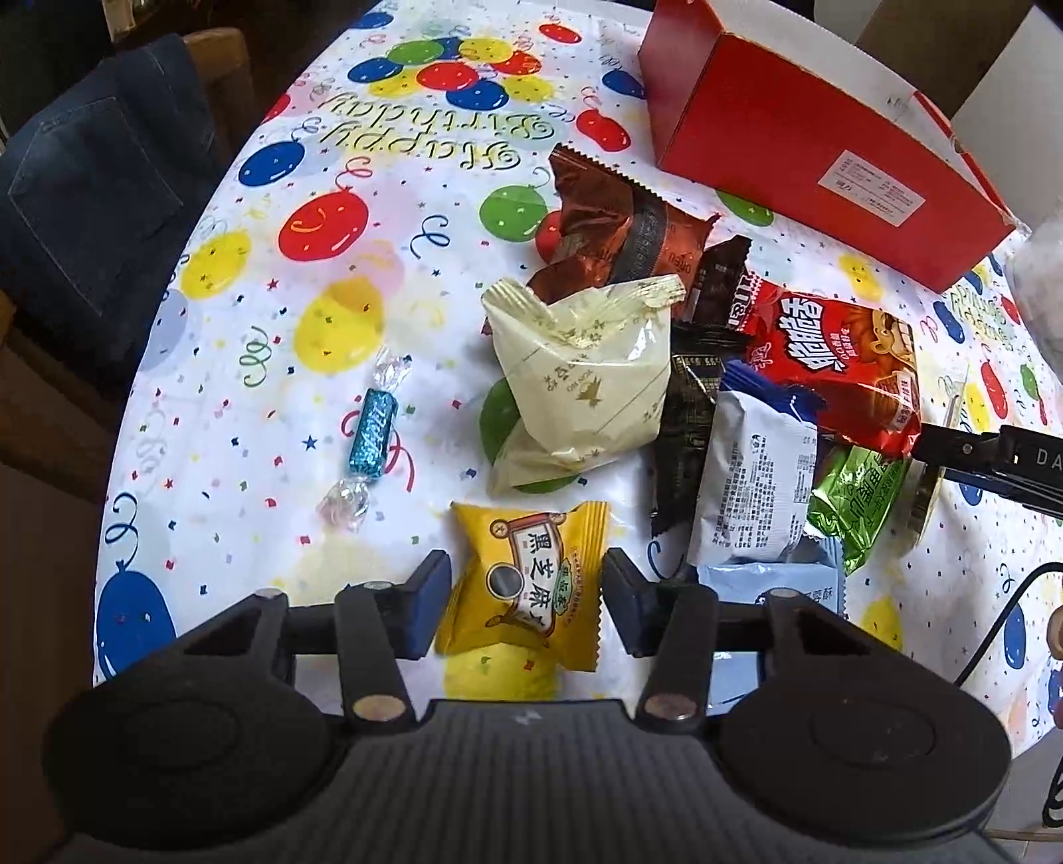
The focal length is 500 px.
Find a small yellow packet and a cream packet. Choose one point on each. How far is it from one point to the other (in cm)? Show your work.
Small yellow packet: pixel (529, 583), depth ≈ 14.6 cm
Cream packet: pixel (584, 361), depth ≈ 13.9 cm
Gap across the image ≈ 6.7 cm
Depth gap = 14.6 − 13.9 = 0.7 cm
Total distance = √(gap across the image² + depth gap²) = √(6.7² + 0.7²) = 6.7 cm
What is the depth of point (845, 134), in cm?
20.3
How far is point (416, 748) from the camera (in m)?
0.052
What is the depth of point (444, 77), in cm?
28.1
